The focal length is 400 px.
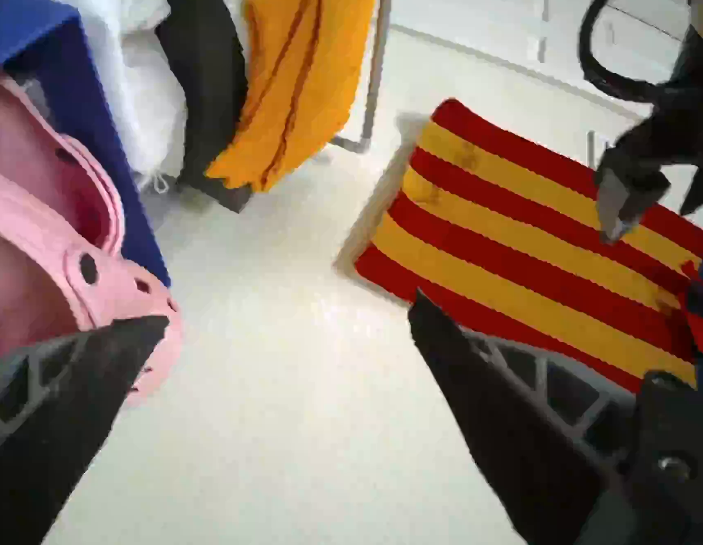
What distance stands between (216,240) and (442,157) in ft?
1.132

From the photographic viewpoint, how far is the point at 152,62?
0.243 metres

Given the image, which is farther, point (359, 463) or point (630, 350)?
point (630, 350)

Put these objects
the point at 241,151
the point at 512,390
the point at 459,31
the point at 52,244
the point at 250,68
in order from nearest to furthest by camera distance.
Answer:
the point at 512,390 < the point at 52,244 < the point at 250,68 < the point at 241,151 < the point at 459,31

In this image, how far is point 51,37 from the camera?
147 mm

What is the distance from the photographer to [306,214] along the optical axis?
0.523 metres

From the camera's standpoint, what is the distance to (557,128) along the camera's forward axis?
67.4cm

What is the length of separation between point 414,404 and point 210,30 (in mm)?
395

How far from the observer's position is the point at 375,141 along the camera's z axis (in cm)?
60.2

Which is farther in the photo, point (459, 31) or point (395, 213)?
point (459, 31)

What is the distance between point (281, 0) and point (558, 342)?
18.18 inches

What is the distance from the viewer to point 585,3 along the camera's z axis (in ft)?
3.790

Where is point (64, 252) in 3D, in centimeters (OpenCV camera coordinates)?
(-12.8, -0.7, 15.8)

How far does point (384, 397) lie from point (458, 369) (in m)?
0.354

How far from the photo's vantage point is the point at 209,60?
261 mm

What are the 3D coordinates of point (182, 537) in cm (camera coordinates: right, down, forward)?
(-14.7, 24.7, 33.9)

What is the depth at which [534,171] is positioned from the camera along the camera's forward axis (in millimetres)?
599

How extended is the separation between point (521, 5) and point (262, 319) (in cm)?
119.2

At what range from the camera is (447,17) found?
89.3cm

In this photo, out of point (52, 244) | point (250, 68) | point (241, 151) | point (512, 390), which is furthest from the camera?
point (241, 151)

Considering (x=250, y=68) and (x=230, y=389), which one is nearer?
(x=250, y=68)

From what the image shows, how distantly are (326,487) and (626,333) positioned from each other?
0.404m

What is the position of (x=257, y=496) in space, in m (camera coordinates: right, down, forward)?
(-0.084, 0.213, 0.369)
